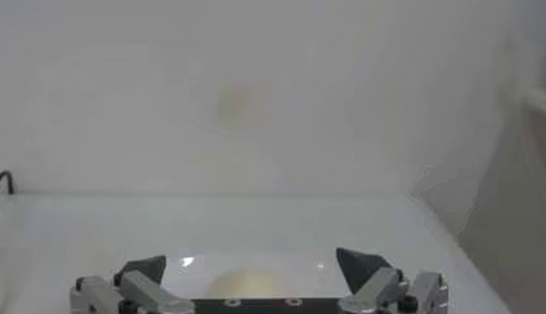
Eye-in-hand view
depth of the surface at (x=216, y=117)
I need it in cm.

59.6 cm

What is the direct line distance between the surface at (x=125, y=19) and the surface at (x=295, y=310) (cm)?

49.1 cm

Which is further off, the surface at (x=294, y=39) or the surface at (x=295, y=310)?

The surface at (x=294, y=39)

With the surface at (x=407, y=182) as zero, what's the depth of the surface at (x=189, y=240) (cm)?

-9.5 cm

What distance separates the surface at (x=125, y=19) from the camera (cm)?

53.9 cm

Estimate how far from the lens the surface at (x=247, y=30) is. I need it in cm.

55.8 cm

